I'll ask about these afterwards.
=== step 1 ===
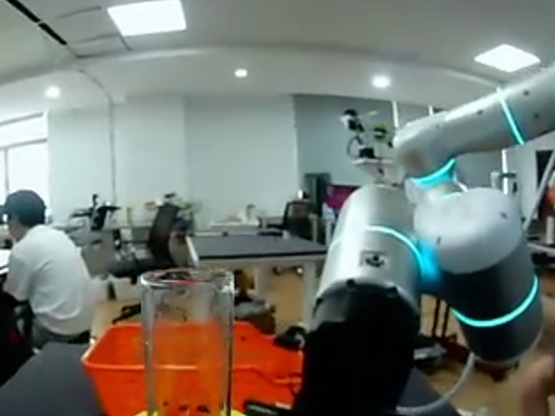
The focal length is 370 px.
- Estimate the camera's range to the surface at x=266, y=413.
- About 22 cm.
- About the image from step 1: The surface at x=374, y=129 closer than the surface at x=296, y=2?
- yes
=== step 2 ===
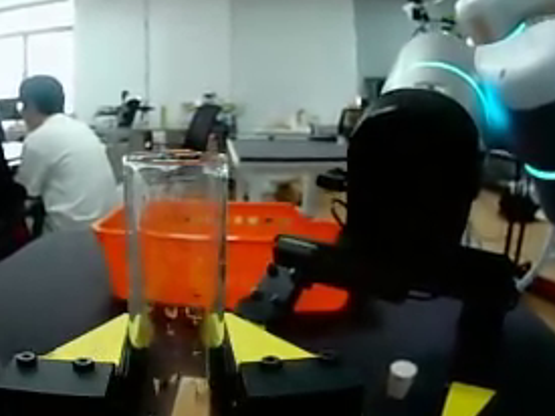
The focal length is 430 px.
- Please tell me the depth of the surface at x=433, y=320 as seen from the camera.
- 45 cm from the camera.
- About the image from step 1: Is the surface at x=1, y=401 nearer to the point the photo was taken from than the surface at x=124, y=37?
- yes
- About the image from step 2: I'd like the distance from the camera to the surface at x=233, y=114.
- I'd estimate 444 cm.
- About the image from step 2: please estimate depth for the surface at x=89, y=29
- It's 457 cm away.
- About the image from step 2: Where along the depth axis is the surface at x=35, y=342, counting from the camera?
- Somewhere near 35 cm.
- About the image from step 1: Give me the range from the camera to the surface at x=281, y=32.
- 346 cm, roughly.
